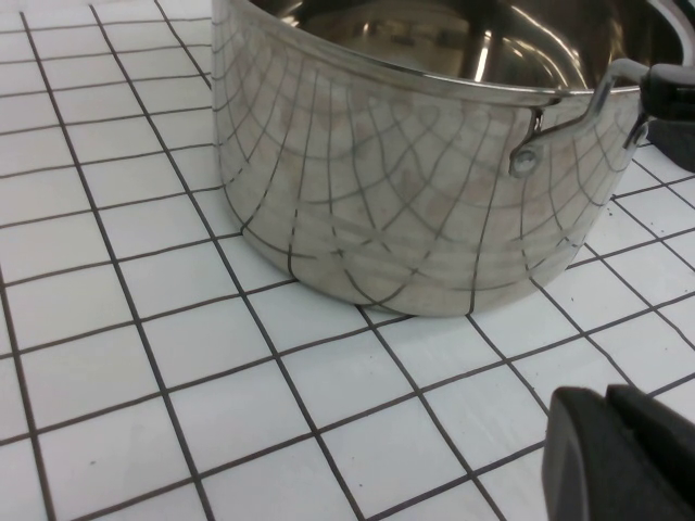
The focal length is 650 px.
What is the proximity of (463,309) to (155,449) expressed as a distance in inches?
5.76

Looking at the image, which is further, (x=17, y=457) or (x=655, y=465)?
(x=17, y=457)

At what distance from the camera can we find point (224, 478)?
0.236 m

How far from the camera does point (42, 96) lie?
38.3cm

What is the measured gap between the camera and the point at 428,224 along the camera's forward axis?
0.856ft

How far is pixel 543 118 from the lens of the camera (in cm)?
22.7

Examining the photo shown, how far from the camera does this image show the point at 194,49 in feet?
1.479

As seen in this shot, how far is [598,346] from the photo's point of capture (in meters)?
0.312

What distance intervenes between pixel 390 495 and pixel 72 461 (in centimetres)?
11.4

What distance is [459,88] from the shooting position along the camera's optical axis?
8.47 inches

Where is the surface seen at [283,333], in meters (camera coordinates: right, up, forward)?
(-0.026, -0.028, 0.287)

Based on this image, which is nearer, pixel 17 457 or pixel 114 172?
pixel 17 457

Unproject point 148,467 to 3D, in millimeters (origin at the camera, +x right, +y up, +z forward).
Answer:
(-69, -71, 235)

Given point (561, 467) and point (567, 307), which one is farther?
point (567, 307)

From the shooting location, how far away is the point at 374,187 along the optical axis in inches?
9.95

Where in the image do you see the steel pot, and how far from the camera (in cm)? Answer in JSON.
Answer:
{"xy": [402, 183], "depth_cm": 24.9}

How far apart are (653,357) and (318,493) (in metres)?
0.177

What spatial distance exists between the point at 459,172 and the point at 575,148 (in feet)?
0.147
